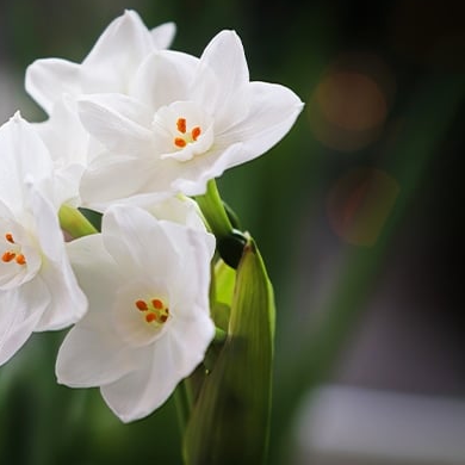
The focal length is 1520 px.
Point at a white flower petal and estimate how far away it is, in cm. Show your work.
Position in the image: (56, 271)
Opposite edges: (37, 192), (66, 326)
Size in the image = √((66 − 37)² + (326 − 192)²) = 137 px
True size ≈ 1.8 cm
Distance from the camera = focal length × true size / size in the image = 1520 × 1.8 / 137 = 20.0 cm
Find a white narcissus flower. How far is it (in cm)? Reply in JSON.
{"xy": [2, 252], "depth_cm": 22.1}
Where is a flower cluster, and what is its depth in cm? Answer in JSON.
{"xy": [138, 193], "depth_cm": 21.2}
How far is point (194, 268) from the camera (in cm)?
20.1
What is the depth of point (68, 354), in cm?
21.1
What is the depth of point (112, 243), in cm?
20.9
